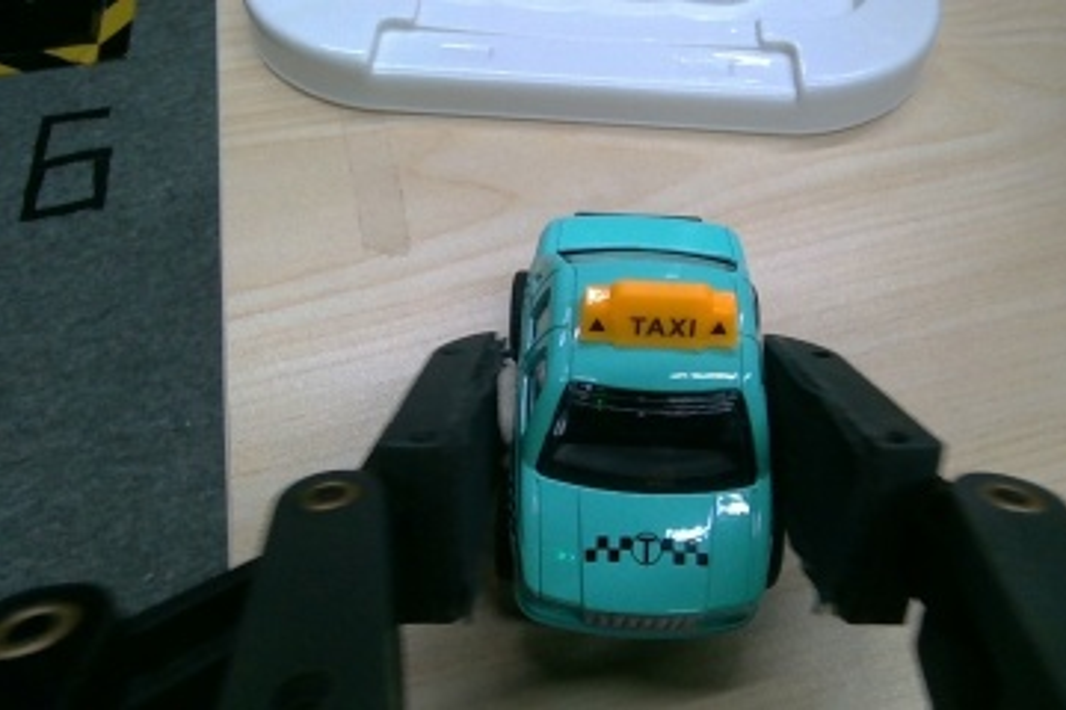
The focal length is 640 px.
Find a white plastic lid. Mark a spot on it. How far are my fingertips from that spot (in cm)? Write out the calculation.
Where the fingertips would meet: at (635, 391), depth: about 11.2 cm
White plastic lid: at (602, 57), depth: about 14.3 cm
Ahead = object depth - fingertip depth = 14.3 - 11.2 = 3.1 cm
Right of the fingertips: about -0.4 cm
Down from the fingertips: about -7.3 cm
Straight-line distance = sqrt(ahead^2 + right^2 + down^2) = sqrt(3.1^2 + (-0.4)^2 + (-7.3)^2) = 7.9 cm
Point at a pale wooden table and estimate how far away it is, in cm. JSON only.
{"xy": [1017, 267], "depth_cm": 13.2}
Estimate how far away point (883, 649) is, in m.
0.10
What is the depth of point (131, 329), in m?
0.81
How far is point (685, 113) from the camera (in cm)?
14.4
